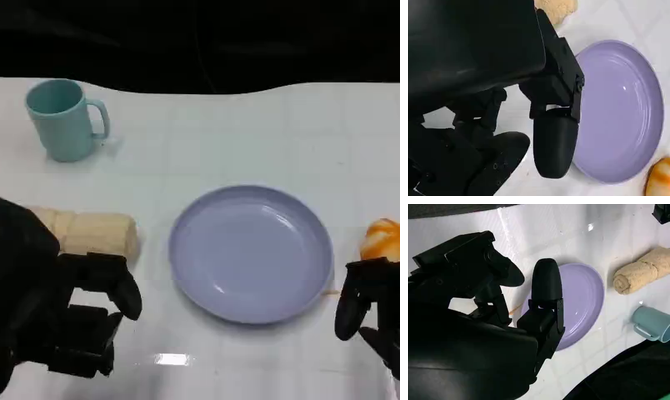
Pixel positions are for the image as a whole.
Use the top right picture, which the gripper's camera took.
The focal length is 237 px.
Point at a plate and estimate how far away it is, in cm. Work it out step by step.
Location: (624, 117)
Edges: (616, 182), (621, 42)
Size in pixels = sqrt((621 - 616)**2 + (182 - 42)**2) = 140 px
True size ~ 19.7 cm
Distance from the camera = focal length * true size / size in pixels = 237 * 19.7 / 140 = 33.3 cm
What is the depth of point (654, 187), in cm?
37.9
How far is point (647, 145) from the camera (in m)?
0.371
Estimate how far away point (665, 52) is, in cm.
41.1
